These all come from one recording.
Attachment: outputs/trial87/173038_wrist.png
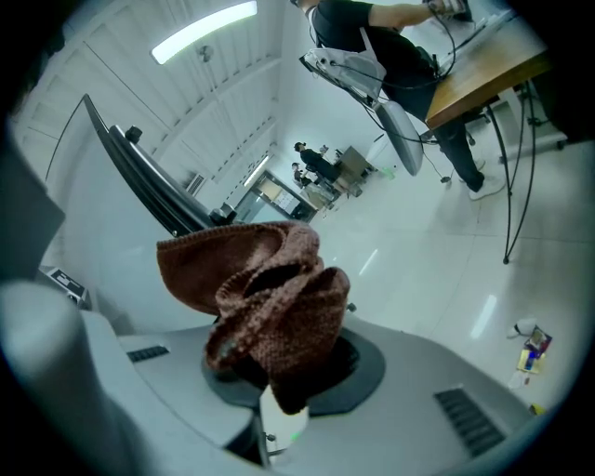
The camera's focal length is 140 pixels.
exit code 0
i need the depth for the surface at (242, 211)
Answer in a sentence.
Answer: The surface at (242, 211) has a depth from the camera of 4.86 meters.
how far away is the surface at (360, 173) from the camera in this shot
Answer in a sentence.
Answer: The z-distance from the camera to the surface at (360, 173) is 2.63 meters.
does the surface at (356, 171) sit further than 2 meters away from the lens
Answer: Yes
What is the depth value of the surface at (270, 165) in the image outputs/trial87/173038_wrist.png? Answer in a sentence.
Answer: The distance between the lens and the surface at (270, 165) in the image outputs/trial87/173038_wrist.png is 4.66 meters.
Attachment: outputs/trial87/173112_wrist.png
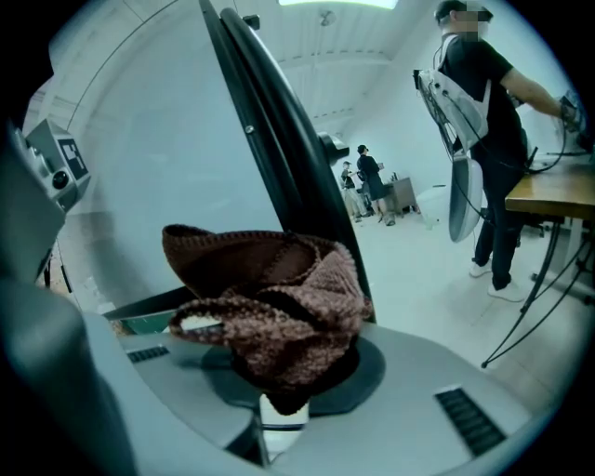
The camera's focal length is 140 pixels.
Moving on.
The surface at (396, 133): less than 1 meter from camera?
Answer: No
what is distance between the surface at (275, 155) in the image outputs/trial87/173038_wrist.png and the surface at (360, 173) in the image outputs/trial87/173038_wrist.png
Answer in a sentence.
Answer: A straight line from the surface at (275, 155) in the image outputs/trial87/173038_wrist.png to the surface at (360, 173) in the image outputs/trial87/173038_wrist.png would be 3.18 meters long.
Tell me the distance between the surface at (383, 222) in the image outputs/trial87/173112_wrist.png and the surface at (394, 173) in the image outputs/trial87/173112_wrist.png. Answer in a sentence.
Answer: The 3D distance between the surface at (383, 222) in the image outputs/trial87/173112_wrist.png and the surface at (394, 173) in the image outputs/trial87/173112_wrist.png comes to 1.17 meters.
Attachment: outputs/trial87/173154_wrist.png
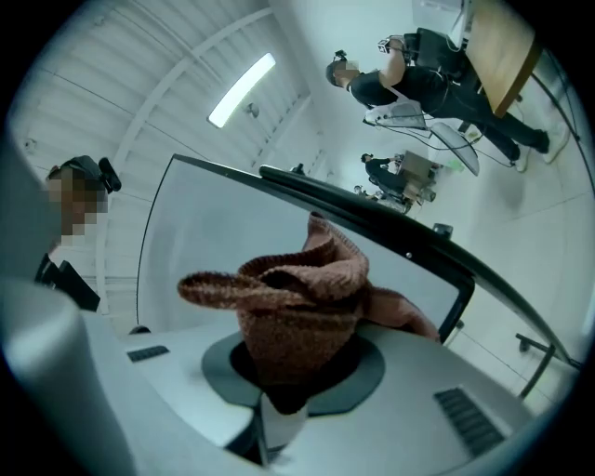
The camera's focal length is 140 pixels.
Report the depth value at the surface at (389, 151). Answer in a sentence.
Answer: Relative to the camera, the surface at (389, 151) sits at a depth of 2.39 meters.
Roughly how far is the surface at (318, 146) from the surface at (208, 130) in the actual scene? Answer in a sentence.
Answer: The surface at (318, 146) and the surface at (208, 130) sit about 2.84 meters from each other.
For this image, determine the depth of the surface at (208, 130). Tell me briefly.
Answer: The camera depth at the surface at (208, 130) is 1.28 meters.
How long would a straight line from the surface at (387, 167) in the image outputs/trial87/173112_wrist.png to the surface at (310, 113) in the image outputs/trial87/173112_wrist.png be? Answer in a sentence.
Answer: A straight line from the surface at (387, 167) in the image outputs/trial87/173112_wrist.png to the surface at (310, 113) in the image outputs/trial87/173112_wrist.png would be 2.17 meters long.
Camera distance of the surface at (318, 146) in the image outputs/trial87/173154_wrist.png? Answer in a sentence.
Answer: The camera depth at the surface at (318, 146) in the image outputs/trial87/173154_wrist.png is 3.32 meters.
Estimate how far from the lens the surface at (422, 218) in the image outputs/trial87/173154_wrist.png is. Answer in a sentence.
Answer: Looking through the camera, the surface at (422, 218) in the image outputs/trial87/173154_wrist.png is about 2.09 meters away.
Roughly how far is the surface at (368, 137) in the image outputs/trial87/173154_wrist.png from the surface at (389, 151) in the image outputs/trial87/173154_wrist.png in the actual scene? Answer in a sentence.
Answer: The estimated distance from the surface at (389, 151) in the image outputs/trial87/173154_wrist.png to the surface at (368, 137) in the image outputs/trial87/173154_wrist.png is 0.53 meters.
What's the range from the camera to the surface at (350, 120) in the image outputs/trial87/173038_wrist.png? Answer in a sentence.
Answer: Seen from the camera, the surface at (350, 120) in the image outputs/trial87/173038_wrist.png lies at a depth of 1.97 meters.
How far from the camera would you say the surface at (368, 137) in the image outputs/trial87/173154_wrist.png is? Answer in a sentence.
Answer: The surface at (368, 137) in the image outputs/trial87/173154_wrist.png has a depth from the camera of 2.37 meters.
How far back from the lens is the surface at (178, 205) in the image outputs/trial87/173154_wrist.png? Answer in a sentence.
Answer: The distance between the camera and the surface at (178, 205) in the image outputs/trial87/173154_wrist.png comes out to 0.32 meters.
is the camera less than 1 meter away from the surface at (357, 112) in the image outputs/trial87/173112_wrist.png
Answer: No
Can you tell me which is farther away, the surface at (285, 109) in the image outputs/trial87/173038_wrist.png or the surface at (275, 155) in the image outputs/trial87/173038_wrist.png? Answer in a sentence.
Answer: Of the surface at (285, 109) in the image outputs/trial87/173038_wrist.png and the surface at (275, 155) in the image outputs/trial87/173038_wrist.png, the camera is farther from the surface at (275, 155) in the image outputs/trial87/173038_wrist.png.
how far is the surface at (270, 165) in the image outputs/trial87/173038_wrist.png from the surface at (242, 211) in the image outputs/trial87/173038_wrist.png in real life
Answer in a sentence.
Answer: distance from the surface at (242, 211) in the image outputs/trial87/173038_wrist.png to the surface at (270, 165) in the image outputs/trial87/173038_wrist.png is roughly 1.92 meters
